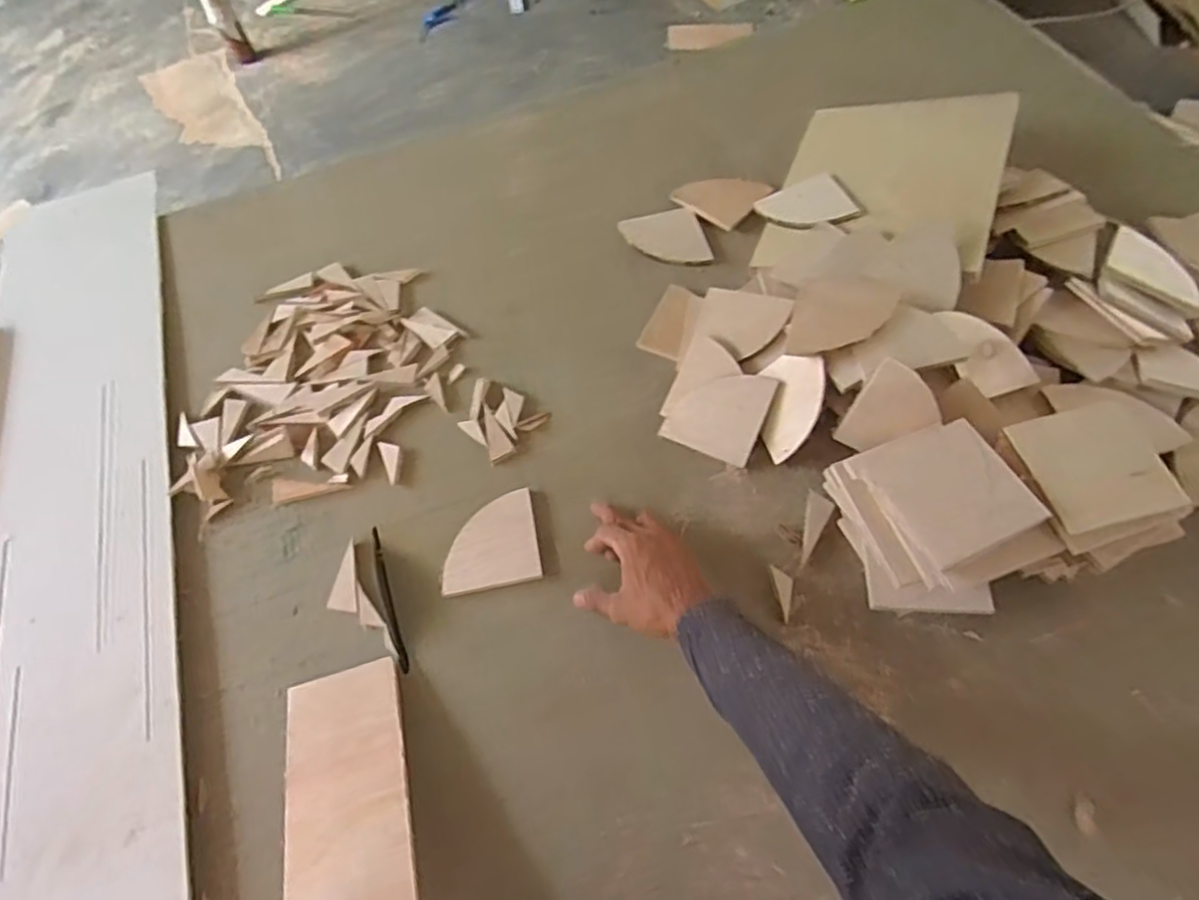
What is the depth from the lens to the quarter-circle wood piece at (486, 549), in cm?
69.8
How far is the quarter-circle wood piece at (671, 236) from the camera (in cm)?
89.1
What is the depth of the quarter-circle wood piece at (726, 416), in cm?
73.1
